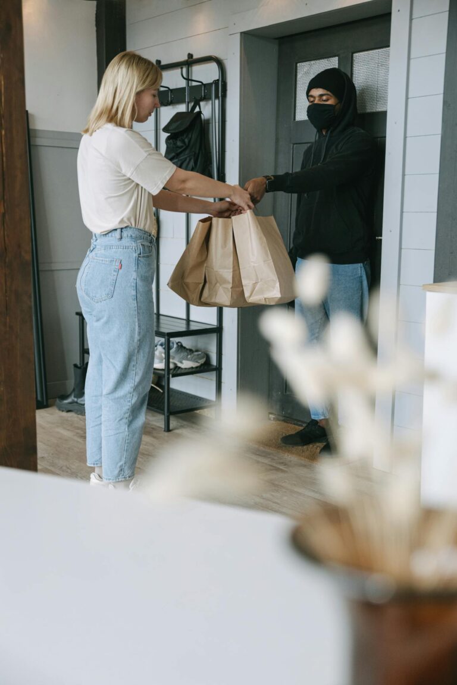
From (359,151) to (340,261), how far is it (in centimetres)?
51

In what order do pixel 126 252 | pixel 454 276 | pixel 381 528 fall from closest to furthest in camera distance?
pixel 381 528
pixel 126 252
pixel 454 276

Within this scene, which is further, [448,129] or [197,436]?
[197,436]

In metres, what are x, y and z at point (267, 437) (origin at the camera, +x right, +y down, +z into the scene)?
(0.21, 0.51, 3.95)

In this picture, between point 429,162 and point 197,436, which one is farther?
point 197,436

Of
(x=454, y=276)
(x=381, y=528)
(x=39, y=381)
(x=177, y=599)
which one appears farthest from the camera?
(x=39, y=381)

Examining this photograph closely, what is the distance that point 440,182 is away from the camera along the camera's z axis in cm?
304

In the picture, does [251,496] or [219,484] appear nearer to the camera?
[219,484]

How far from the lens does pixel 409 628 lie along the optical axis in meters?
0.36

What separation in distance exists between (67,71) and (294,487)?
309cm

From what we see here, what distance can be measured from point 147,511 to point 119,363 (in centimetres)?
171

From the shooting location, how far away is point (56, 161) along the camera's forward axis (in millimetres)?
4738

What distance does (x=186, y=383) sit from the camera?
182 inches

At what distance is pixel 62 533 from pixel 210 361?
11.5 feet

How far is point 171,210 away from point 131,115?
457mm

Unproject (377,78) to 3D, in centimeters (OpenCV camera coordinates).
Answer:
(71, -125, 350)

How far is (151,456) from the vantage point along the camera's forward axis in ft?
12.0

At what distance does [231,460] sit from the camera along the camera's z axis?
0.45 meters

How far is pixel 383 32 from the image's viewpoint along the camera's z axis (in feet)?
11.3

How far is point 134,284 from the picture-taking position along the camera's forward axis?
258cm

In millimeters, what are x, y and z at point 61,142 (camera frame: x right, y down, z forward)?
(-1067, -1280, 4734)

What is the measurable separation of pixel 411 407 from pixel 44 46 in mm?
3197

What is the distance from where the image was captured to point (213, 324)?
434cm
